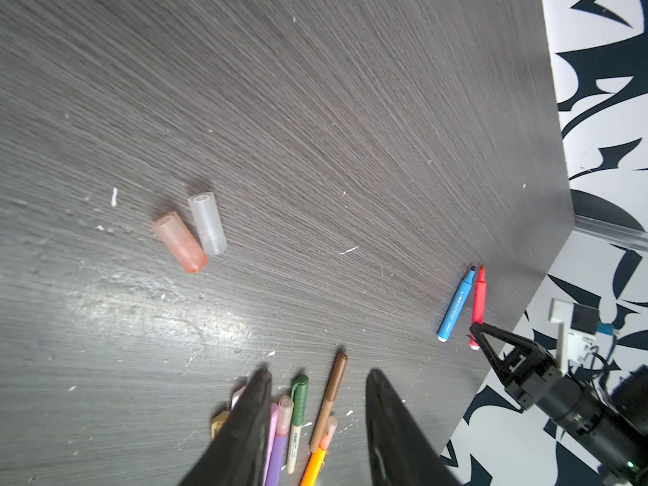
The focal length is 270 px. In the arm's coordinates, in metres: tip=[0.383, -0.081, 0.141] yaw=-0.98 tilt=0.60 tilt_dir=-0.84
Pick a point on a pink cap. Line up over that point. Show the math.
Pink cap: at (170, 228)
Where the gripper would land: (219, 258)
Gap right in the image ≈ -0.025 m
Gap up in the image ≈ 0.025 m
Image right, in the arm's axes = (cos(yaw), sin(yaw)) = (cos(-0.98), sin(-0.98)) = (0.557, -0.830)
Image up, in the arm's axes = (-sin(yaw), cos(yaw)) = (0.830, 0.557)
Move = gap right × image right + gap up × image up = -0.025 × (0.557, -0.830) + 0.025 × (0.830, 0.557) = (0.007, 0.035) m
Goal = tip + move = (0.383, -0.081) + (0.007, 0.035) = (0.390, -0.046) m
Length of the move = √(0.007² + 0.035²) = 0.036 m
Lined up to begin with (within 0.02 m)? 0.036 ≥ 0.02, so no
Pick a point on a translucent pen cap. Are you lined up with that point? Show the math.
Translucent pen cap: at (202, 201)
Where the gripper would land: (219, 258)
Gap right in the image ≈ -0.005 m
Gap up in the image ≈ 0.037 m
Image right, in the arm's axes = (cos(yaw), sin(yaw)) = (cos(-0.98), sin(-0.98)) = (0.557, -0.830)
Image up, in the arm's axes = (-sin(yaw), cos(yaw)) = (0.830, 0.557)
Move = gap right × image right + gap up × image up = -0.005 × (0.557, -0.830) + 0.037 × (0.830, 0.557) = (0.028, 0.025) m
Goal = tip + move = (0.383, -0.081) + (0.028, 0.025) = (0.411, -0.056) m
Length of the move = √(0.028² + 0.025²) = 0.038 m
Lined up (within 0.02 m)? 0.038 ≥ 0.02, so no
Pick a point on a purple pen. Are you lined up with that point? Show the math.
Purple pen: at (286, 403)
Where the gripper would land: (219, 258)
Gap right in the image ≈ 0.047 m
Gap up in the image ≈ -0.175 m
Image right, in the arm's axes = (cos(yaw), sin(yaw)) = (cos(-0.98), sin(-0.98)) = (0.557, -0.830)
Image up, in the arm's axes = (-sin(yaw), cos(yaw)) = (0.830, 0.557)
Move = gap right × image right + gap up × image up = 0.047 × (0.557, -0.830) + (-0.175) × (0.830, 0.557) = (-0.119, -0.136) m
Goal = tip + move = (0.383, -0.081) + (-0.119, -0.136) = (0.264, -0.217) m
Length of the move = √((-0.119)² + (-0.136)²) = 0.181 m
Lined up (within 0.02 m)? 0.181 ≥ 0.02, so no
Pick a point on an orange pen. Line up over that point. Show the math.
Orange pen: at (318, 456)
Where the gripper would land: (219, 258)
Gap right in the image ≈ 0.086 m
Gap up in the image ≈ -0.290 m
Image right, in the arm's axes = (cos(yaw), sin(yaw)) = (cos(-0.98), sin(-0.98)) = (0.557, -0.830)
Image up, in the arm's axes = (-sin(yaw), cos(yaw)) = (0.830, 0.557)
Move = gap right × image right + gap up × image up = 0.086 × (0.557, -0.830) + (-0.290) × (0.830, 0.557) = (-0.193, -0.233) m
Goal = tip + move = (0.383, -0.081) + (-0.193, -0.233) = (0.190, -0.314) m
Length of the move = √((-0.193)² + (-0.233)²) = 0.303 m
Lined up to begin with (within 0.02 m)? 0.303 ≥ 0.02, so no
